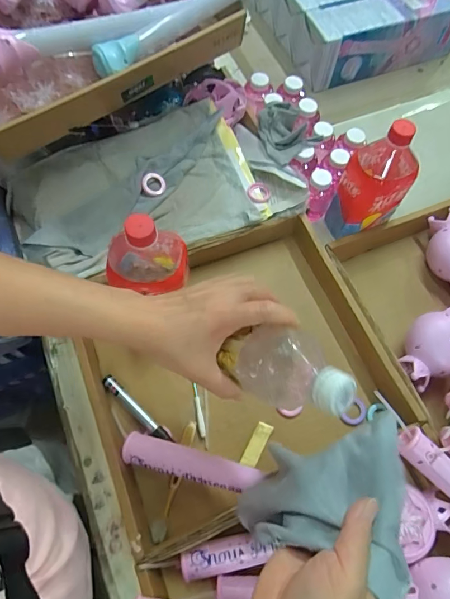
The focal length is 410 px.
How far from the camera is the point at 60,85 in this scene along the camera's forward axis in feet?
1.772

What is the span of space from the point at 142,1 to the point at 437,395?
26.76 inches

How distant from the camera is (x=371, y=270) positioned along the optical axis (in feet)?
2.164

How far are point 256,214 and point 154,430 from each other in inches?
13.42

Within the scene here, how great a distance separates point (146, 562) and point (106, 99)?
558 millimetres

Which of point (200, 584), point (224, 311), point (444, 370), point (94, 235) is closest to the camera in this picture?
point (224, 311)

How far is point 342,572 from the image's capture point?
10.42 inches

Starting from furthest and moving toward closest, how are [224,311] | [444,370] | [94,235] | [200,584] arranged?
[94,235] → [444,370] → [200,584] → [224,311]

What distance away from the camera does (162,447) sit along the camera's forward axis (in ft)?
1.632

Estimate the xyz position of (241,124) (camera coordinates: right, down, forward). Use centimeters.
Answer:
(3.0, -30.7, 71.7)

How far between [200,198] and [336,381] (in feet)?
1.395

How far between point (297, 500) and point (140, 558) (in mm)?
212

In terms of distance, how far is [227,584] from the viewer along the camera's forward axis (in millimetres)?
462

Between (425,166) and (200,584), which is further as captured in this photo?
(425,166)

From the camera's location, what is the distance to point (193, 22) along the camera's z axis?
0.565 metres

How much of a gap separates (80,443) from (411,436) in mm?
411

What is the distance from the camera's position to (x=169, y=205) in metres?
0.643

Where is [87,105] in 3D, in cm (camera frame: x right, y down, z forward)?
(-17.7, -25.0, 53.2)

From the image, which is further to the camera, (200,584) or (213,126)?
(213,126)

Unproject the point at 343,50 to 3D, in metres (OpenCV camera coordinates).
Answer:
(0.218, -0.458, 0.743)

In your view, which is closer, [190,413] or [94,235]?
[190,413]

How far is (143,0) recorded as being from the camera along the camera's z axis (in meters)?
0.569

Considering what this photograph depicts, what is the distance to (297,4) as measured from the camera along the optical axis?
2.452ft
